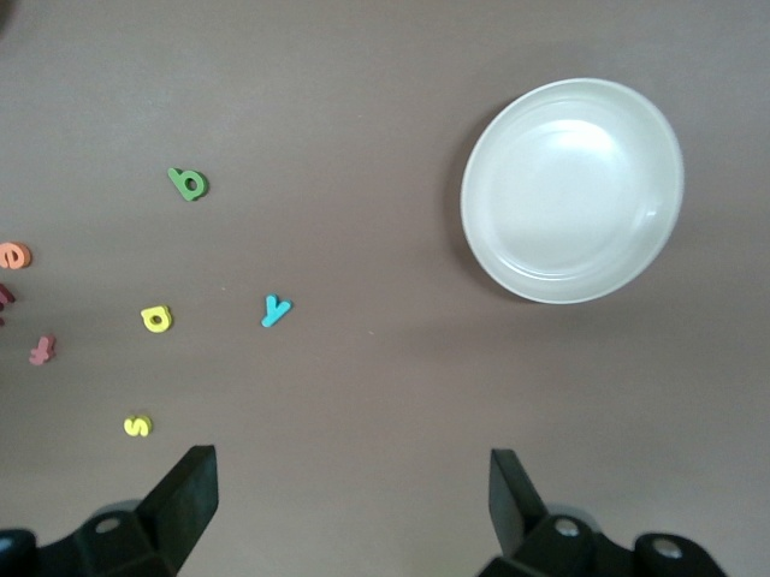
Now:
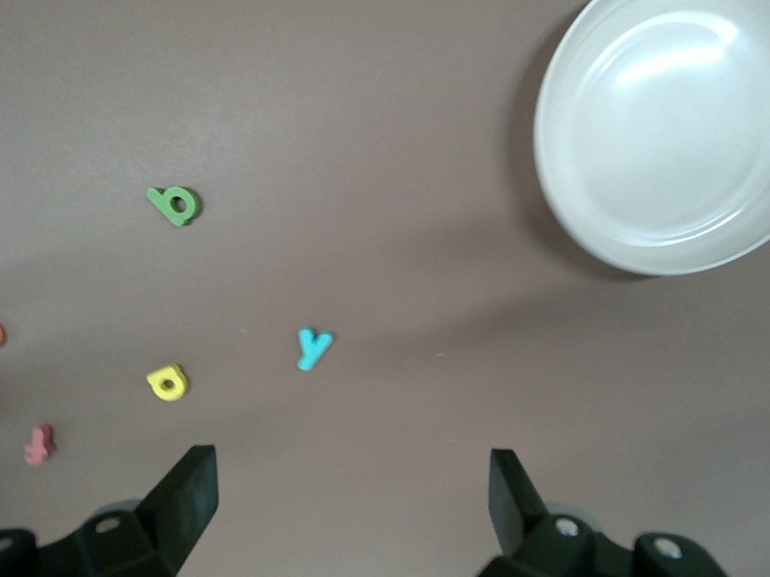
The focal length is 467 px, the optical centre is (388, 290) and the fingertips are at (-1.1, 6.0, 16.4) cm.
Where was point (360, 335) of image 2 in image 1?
[312, 308]
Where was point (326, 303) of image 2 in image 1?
[291, 279]
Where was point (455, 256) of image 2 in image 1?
[394, 262]
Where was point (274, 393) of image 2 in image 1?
[239, 341]
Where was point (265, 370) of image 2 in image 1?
[234, 322]
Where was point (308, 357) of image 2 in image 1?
[269, 317]
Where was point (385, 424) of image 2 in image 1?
[321, 379]
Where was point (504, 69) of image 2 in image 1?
[450, 132]
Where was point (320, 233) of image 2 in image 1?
[295, 226]
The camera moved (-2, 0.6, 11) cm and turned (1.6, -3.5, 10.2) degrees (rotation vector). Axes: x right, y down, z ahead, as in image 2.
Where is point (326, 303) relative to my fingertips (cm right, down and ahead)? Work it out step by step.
In image 1: (291, 279)
Lens distortion: small
With the camera's turn undone = (291, 279) rotated by (-1.6, 3.5, -10.2) degrees = (321, 307)
Disparity in x = 321 − 326 = -5 px, too small to triangulate
Depth ≈ 34.9 cm
Right of the camera = (x − centre x) × depth / focal length = (326 − 388) × 34.9 / 467 = -4.6 cm
Down from the camera = (y − centre y) × depth / focal length = (303 − 290) × 34.9 / 467 = 1.0 cm
Offset = (right, down, depth) − fingertips = (-4.6, 1.0, 34.9) − (-1.1, 6.0, 16.4) = (-3.5, -5.0, 18.5) cm
Would closing now pinch that exact spot? no
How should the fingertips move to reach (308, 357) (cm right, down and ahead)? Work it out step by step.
In image 1: (269, 317)
Lens distortion: small
With the camera's turn undone = (269, 317) rotated by (-1.6, 3.5, -10.2) degrees = (306, 348)
Disparity in y = 348 − 357 = -9 px, too small to triangulate
Depth ≈ 35.4 cm
Right of the camera = (x − centre x) × depth / focal length = (308 − 388) × 35.4 / 467 = -6.1 cm
Down from the camera = (y − centre y) × depth / focal length = (357 − 290) × 35.4 / 467 = 5.1 cm
Offset = (right, down, depth) − fingertips = (-6.1, 5.1, 35.4) − (-1.1, 6.0, 16.4) = (-5.0, -0.9, 19.0) cm
Would closing now pinch that exact spot? no
